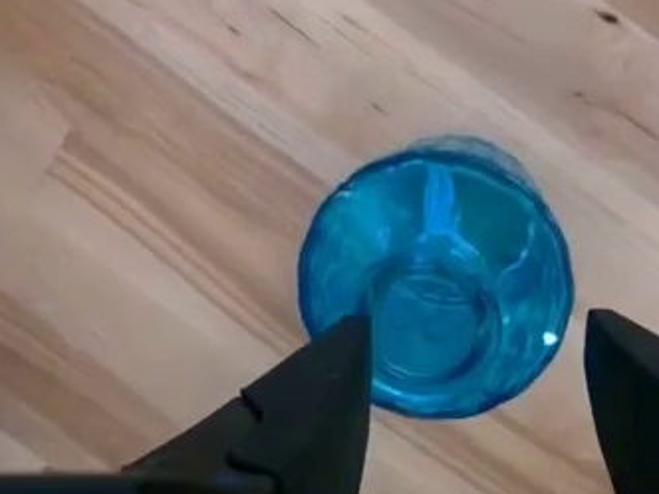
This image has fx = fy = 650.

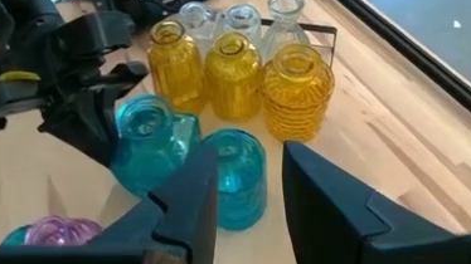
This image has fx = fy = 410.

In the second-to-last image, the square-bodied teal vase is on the right.
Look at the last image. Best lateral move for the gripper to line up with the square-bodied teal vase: left.
